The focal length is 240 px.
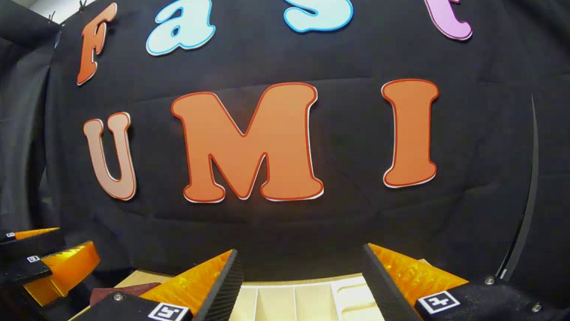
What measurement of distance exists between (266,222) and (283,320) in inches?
12.30

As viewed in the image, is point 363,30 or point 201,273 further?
point 363,30

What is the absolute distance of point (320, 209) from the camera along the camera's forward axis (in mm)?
605

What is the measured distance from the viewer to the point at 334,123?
555mm

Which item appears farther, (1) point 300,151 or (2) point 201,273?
(1) point 300,151

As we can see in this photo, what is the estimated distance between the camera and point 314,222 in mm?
619

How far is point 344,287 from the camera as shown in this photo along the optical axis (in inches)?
17.70

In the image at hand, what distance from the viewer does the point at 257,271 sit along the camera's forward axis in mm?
682

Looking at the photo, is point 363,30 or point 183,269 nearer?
point 363,30

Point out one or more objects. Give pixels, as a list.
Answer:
- schoolbag (130, 289)

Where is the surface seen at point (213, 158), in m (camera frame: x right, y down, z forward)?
(-0.179, -0.005, 0.582)

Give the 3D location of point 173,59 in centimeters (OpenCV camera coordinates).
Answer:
(-32.1, -31.9, 56.9)

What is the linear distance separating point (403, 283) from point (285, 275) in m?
0.685

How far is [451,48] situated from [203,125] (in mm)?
735

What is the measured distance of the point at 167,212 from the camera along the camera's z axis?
64.1 cm

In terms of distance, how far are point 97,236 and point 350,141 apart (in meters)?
1.013

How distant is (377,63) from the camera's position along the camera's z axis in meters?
0.520

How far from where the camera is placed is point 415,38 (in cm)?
49.4
